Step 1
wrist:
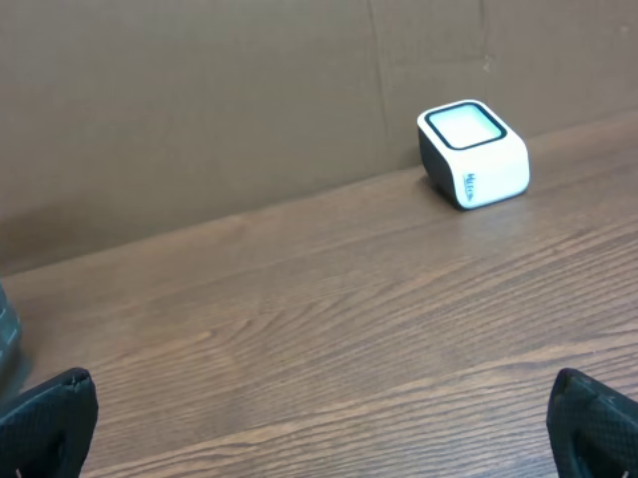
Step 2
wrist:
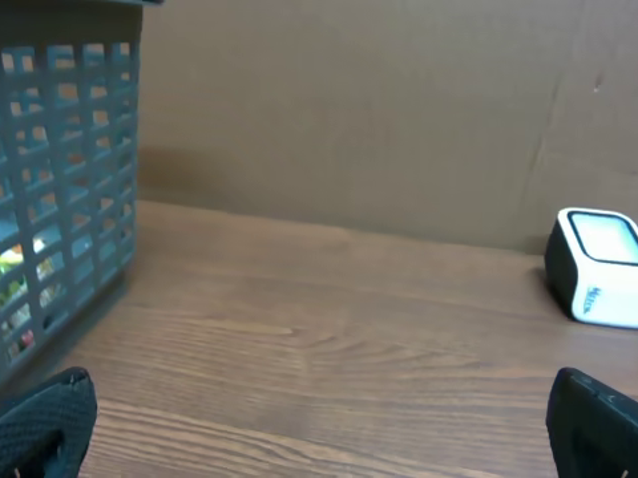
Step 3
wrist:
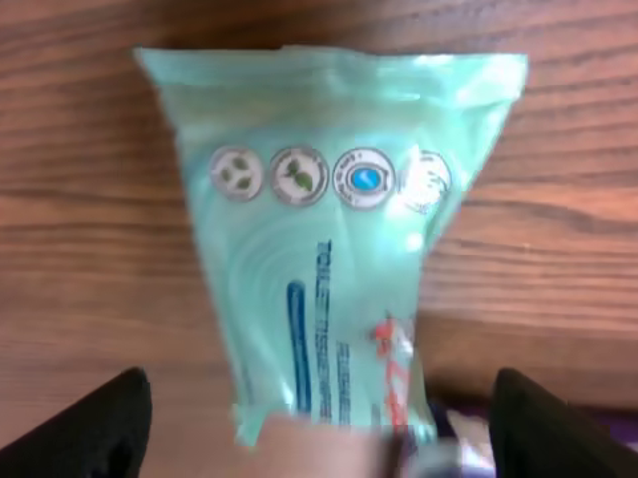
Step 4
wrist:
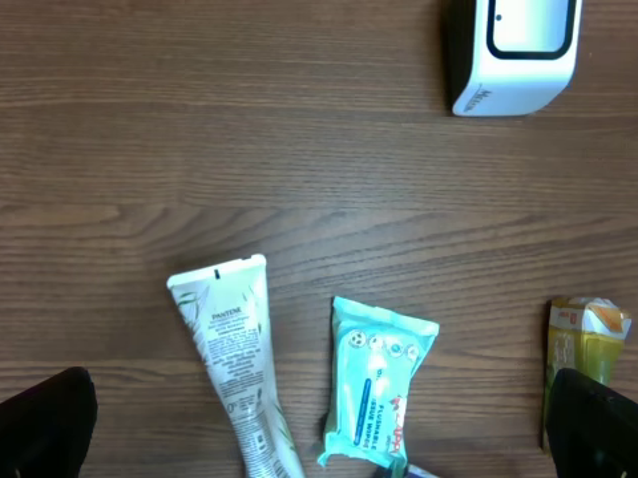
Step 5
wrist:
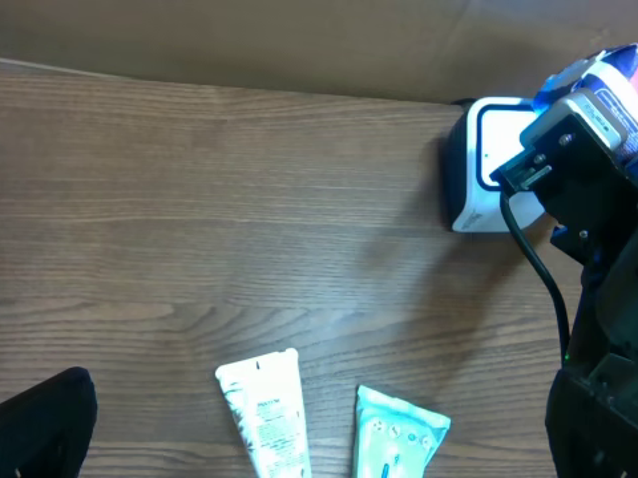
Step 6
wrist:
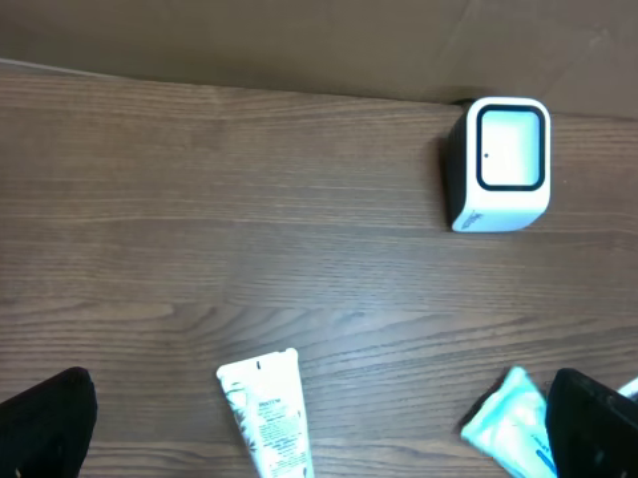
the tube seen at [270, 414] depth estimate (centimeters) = 36.9
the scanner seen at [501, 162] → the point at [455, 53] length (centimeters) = 12.7
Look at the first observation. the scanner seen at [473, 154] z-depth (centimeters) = 47.2
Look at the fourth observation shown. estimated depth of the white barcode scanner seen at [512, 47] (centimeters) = 33.9
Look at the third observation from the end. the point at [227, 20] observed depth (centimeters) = 38.2
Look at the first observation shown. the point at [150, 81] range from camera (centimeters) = 55.8
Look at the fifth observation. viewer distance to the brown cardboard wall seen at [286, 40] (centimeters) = 44.2
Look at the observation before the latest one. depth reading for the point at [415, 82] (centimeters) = 49.7
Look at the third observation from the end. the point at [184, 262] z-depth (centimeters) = 35.2
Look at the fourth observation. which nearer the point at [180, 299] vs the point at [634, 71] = point at [180, 299]
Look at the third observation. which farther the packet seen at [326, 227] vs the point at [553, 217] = point at [553, 217]
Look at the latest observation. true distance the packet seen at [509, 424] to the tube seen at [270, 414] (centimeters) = 22.8
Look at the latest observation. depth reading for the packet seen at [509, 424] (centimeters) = 41.0
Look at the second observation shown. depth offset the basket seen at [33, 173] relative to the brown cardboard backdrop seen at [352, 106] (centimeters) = -32.3
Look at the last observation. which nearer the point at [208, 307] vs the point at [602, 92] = point at [208, 307]
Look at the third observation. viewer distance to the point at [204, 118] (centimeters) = 11.0
